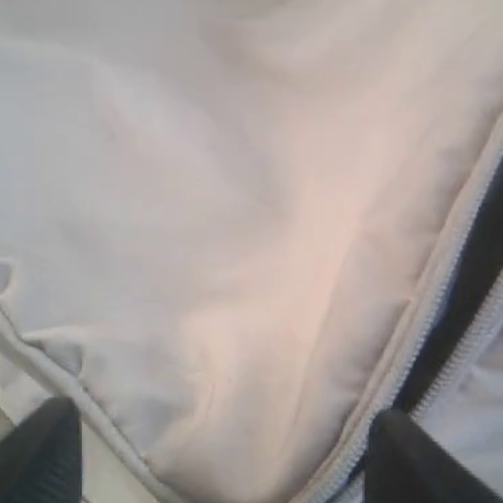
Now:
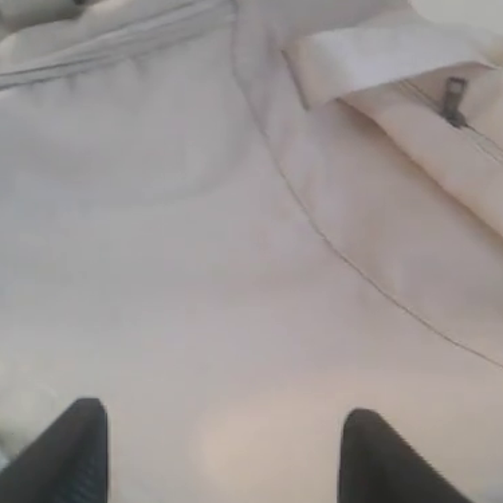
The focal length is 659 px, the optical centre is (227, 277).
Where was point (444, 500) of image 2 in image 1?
on the gripper
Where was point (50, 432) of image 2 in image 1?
on the gripper
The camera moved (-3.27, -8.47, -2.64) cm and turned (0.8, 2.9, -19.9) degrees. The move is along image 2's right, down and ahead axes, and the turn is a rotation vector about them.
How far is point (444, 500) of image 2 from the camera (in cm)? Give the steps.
Match in image 1: it moves with the camera, so can't triangulate
Depth ≈ 8.7 cm
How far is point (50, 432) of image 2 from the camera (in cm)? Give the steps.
Match in image 1: it moves with the camera, so can't triangulate
Depth ≈ 9.9 cm
